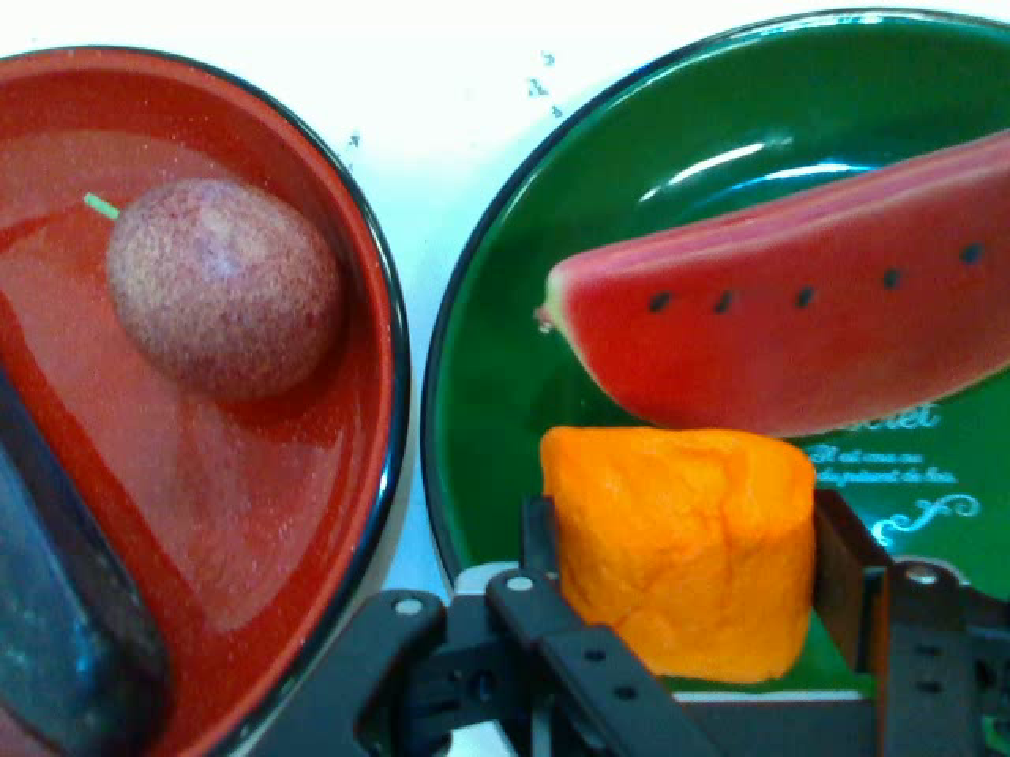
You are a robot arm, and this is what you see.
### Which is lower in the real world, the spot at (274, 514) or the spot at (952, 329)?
The spot at (274, 514) is lower.

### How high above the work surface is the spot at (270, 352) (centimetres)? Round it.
Its height is 4 centimeters.

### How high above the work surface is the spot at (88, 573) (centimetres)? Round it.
It's 3 centimeters up.

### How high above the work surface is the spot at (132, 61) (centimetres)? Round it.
Its height is 4 centimeters.

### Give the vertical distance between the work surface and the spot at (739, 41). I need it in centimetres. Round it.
Its height is 3 centimeters.

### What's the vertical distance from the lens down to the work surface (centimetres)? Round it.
It's 27 centimeters up.

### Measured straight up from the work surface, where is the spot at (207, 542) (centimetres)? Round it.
It's 0 centimeters up.

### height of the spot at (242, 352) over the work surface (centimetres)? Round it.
Its height is 4 centimeters.

